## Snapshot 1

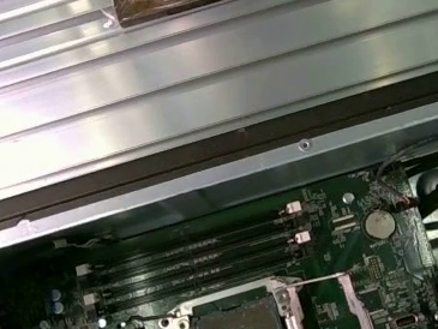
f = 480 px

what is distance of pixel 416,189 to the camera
0.341 m
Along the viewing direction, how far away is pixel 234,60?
0.381 m
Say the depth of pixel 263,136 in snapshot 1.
0.188 m
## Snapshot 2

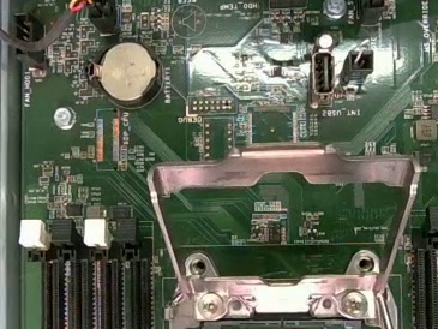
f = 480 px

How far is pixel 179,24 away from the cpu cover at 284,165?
0.089 m
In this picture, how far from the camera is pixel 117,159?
0.168 m
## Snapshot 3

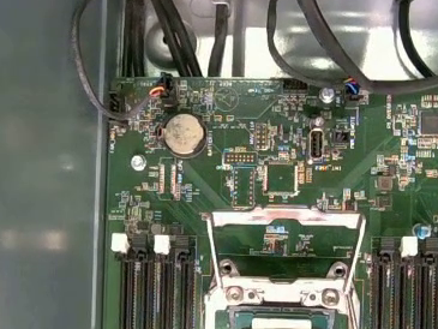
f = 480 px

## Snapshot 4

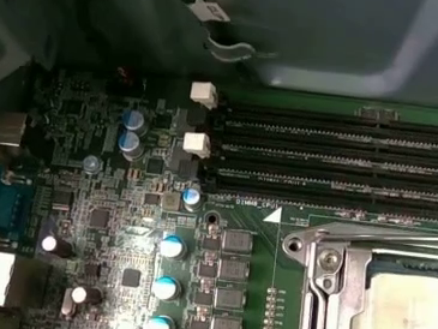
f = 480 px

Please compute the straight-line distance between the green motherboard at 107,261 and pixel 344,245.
0.089 m
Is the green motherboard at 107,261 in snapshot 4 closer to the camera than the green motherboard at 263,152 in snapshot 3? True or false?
true
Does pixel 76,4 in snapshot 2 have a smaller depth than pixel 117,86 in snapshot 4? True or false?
true
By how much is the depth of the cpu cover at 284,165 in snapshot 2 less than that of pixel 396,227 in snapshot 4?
0.072 m
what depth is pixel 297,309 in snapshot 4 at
0.168 m
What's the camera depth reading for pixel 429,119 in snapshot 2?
0.157 m
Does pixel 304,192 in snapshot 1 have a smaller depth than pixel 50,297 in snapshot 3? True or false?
false
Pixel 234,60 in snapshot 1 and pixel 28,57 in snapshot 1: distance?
0.168 m
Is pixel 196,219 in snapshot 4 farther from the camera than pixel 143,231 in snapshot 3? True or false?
false
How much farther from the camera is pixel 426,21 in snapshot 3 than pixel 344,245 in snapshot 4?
0.078 m
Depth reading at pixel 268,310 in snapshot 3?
0.225 m
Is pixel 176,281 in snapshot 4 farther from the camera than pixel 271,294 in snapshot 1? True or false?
false
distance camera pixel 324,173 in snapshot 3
0.234 m
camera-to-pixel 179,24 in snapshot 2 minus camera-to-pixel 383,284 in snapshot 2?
0.030 m
